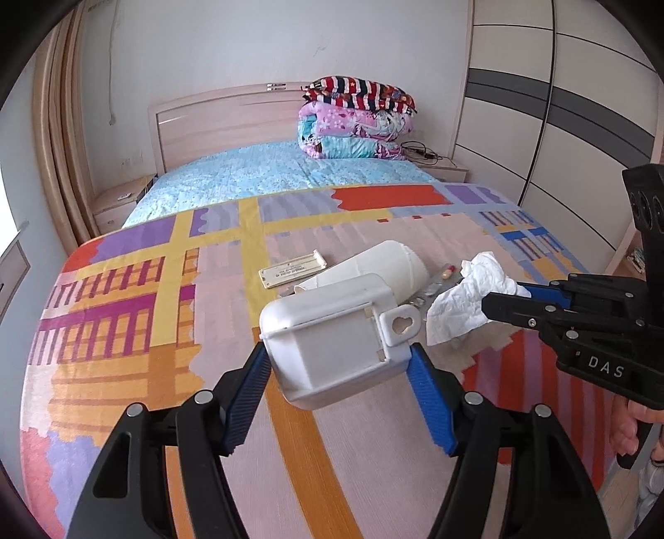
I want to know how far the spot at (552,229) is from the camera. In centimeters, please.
126.0 centimeters

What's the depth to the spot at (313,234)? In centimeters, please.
26.8 centimeters

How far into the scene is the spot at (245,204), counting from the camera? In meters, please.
0.305 meters

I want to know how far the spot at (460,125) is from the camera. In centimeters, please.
177.1 centimeters

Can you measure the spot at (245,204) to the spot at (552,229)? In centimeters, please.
186.9 centimeters

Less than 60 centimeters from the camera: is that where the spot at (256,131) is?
no

